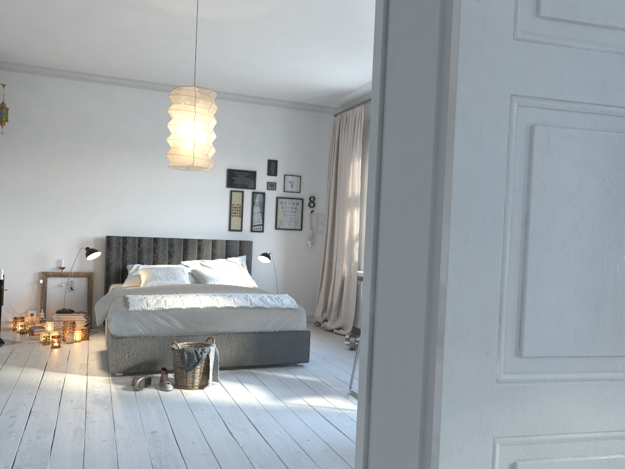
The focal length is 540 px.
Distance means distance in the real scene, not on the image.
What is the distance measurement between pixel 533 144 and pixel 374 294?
0.54 meters

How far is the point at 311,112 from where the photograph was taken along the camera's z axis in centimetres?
703

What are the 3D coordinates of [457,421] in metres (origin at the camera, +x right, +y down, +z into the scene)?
(0.30, 0.37, 1.12)

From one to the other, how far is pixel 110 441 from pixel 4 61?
452 cm

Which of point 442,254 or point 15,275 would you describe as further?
point 15,275

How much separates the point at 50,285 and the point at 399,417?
562 centimetres

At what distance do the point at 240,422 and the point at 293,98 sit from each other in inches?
174

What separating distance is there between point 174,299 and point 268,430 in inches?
64.2

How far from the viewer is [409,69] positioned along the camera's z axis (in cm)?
127

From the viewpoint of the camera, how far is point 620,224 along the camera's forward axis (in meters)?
1.19

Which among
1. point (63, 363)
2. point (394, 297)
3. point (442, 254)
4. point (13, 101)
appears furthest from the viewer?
point (13, 101)

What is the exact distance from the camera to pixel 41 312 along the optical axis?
5868 mm

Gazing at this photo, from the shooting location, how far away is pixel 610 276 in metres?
1.19

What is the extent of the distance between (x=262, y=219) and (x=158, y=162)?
4.64 feet

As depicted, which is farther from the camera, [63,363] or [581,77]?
[63,363]

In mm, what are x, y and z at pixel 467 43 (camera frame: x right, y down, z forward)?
(313, -408, 1096)

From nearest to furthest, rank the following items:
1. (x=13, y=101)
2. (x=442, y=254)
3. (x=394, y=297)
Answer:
1. (x=442, y=254)
2. (x=394, y=297)
3. (x=13, y=101)

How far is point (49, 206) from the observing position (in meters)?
5.92

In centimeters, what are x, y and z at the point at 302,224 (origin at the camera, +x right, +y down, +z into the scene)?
(-13, -26, 702)

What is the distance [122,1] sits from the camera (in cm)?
398

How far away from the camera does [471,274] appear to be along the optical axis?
1115 millimetres

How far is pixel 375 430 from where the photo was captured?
1.37m

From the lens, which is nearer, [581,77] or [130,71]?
[581,77]
